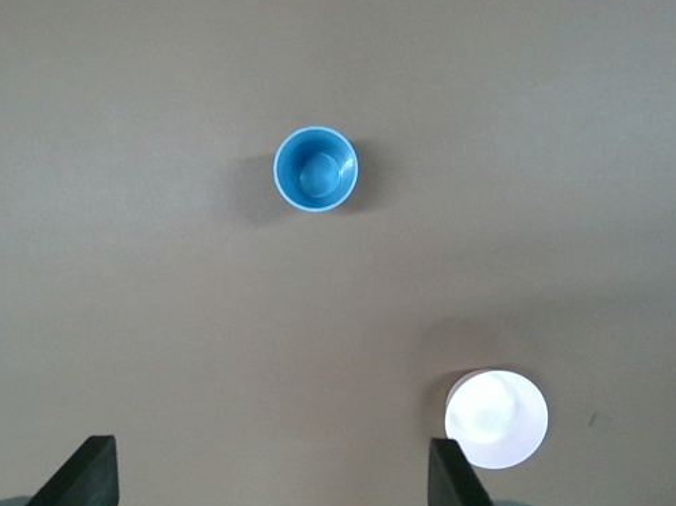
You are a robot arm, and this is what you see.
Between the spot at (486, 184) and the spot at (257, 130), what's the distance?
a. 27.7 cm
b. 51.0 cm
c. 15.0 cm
a
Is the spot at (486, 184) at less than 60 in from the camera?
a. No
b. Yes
b
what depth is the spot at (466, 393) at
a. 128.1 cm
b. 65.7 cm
b
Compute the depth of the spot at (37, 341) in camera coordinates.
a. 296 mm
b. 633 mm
b
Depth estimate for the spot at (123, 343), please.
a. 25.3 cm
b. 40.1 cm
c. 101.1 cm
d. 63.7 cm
d
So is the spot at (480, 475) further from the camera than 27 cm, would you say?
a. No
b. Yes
b
